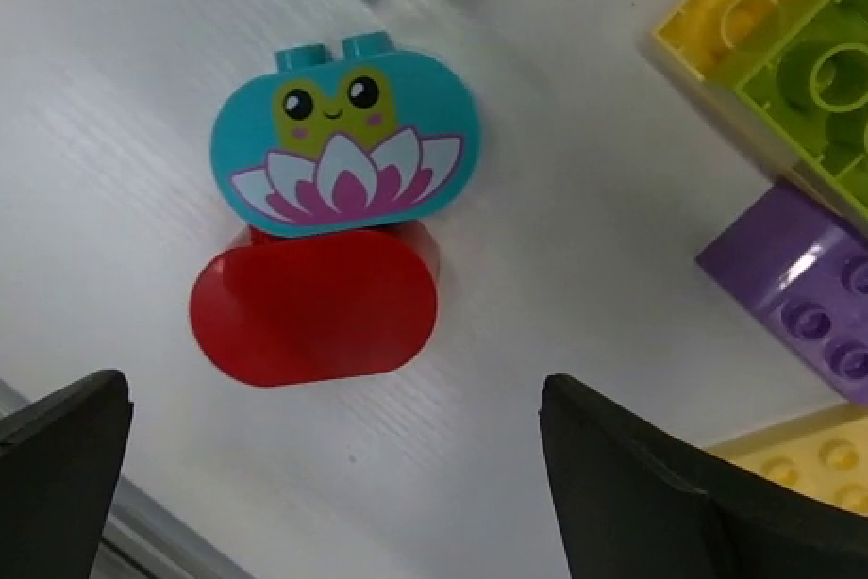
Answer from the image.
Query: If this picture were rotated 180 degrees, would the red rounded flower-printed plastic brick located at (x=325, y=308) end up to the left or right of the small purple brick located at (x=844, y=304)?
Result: right
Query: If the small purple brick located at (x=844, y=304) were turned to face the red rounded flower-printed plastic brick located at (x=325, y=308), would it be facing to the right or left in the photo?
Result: left
